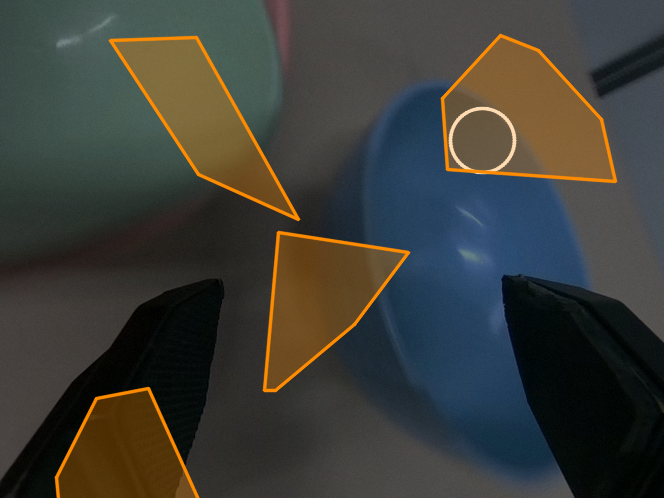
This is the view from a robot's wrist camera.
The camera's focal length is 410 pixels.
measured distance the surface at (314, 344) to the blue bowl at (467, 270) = 10 cm
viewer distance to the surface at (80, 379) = 6 cm
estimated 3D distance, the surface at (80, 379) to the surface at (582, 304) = 9 cm
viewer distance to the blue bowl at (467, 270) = 21 cm
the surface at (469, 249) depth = 21 cm
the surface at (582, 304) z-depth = 7 cm
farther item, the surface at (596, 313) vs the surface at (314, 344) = the surface at (314, 344)
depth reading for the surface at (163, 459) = 7 cm
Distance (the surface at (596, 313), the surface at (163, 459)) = 8 cm
